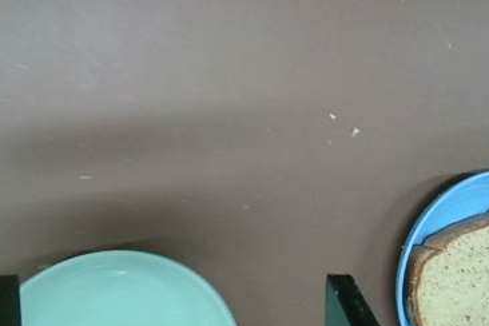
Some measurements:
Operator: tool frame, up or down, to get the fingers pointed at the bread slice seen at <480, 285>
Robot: down
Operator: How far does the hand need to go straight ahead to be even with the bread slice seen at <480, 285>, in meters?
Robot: 0.270
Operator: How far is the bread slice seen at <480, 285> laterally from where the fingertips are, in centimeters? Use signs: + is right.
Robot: +24.6
